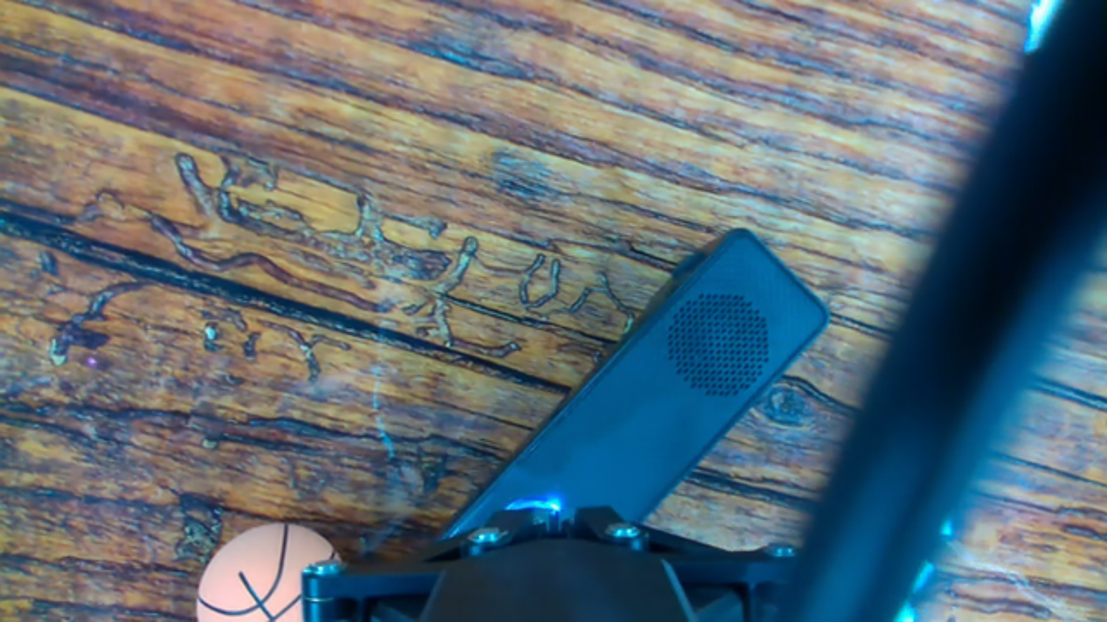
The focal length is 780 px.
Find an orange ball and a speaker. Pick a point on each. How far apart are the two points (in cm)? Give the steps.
Orange ball: at (251, 572), depth ≈ 31.4 cm
Speaker: at (732, 320), depth ≈ 32.9 cm
Difference in the image plane ≈ 22.0 cm
Depth difference = 32.9 - 31.4 = 1.5 cm
Total distance = sqrt(difference in the image plane^2 + depth difference^2) = sqrt(22.0^2 + 1.5^2) = 22.1 cm
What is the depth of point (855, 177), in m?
0.391
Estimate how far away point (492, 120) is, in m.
0.360
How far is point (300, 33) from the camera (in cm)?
34.4
